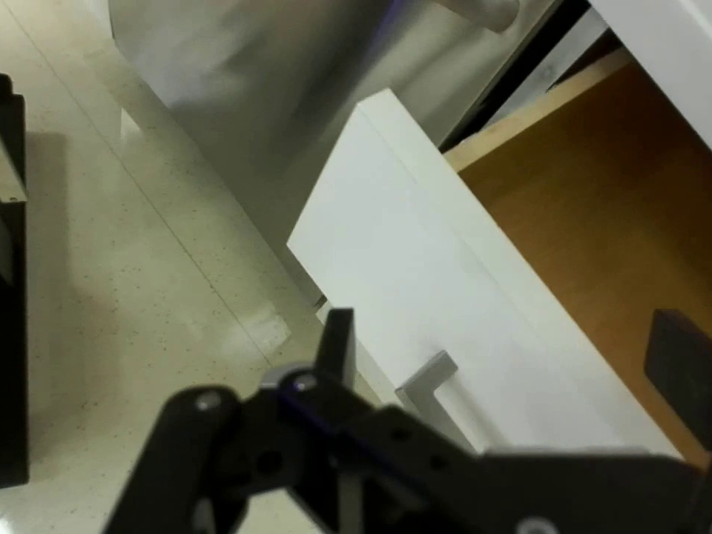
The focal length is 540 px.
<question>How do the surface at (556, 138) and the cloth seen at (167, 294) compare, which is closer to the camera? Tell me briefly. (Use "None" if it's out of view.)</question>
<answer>None</answer>
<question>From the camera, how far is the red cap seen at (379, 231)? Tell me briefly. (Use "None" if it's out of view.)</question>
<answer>None</answer>
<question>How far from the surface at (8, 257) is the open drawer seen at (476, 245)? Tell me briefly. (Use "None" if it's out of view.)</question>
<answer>Around 85.6 centimeters.</answer>
